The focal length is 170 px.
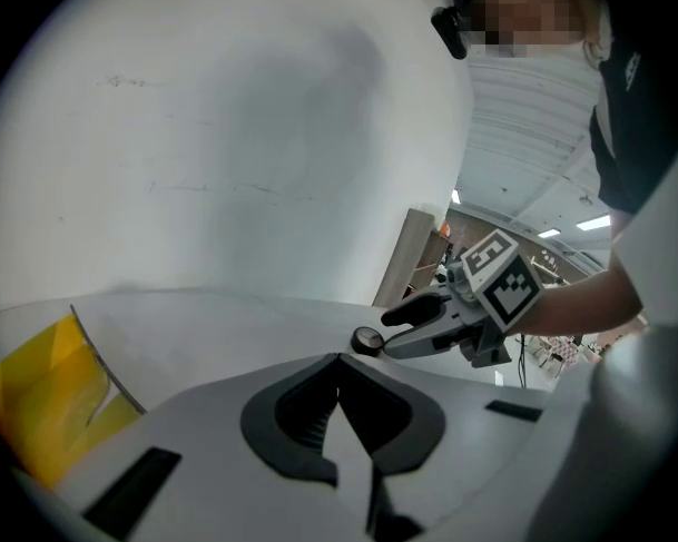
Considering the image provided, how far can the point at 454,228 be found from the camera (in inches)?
181.11

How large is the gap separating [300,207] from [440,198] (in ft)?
3.922

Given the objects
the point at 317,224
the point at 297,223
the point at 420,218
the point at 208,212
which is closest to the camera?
the point at 208,212

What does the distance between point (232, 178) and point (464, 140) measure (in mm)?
1892

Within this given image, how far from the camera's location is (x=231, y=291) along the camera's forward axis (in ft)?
1.024

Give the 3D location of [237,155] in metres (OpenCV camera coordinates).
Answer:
(-0.167, -0.193, 0.221)

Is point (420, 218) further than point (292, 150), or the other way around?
point (420, 218)

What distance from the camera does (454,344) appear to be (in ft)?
0.532

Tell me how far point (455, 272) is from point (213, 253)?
38.3cm

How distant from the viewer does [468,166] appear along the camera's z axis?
8.069 feet

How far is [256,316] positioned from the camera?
0.236 m

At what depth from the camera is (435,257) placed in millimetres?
1140

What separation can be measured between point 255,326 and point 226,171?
0.252 metres

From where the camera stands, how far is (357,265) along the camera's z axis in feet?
2.120

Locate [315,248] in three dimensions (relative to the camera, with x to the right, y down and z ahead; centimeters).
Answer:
(-6.3, -6.0, 44.9)

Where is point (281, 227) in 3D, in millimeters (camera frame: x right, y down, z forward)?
(-125, -95, 347)

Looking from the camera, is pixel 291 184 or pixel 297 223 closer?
pixel 291 184

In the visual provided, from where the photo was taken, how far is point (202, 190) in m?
0.208

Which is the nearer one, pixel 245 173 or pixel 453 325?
pixel 453 325

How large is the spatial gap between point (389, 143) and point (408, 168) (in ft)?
0.621

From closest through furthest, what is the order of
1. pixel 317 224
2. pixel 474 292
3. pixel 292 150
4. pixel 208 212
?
pixel 474 292 → pixel 208 212 → pixel 292 150 → pixel 317 224

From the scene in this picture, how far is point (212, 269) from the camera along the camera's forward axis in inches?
10.71

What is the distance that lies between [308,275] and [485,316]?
16.35 inches
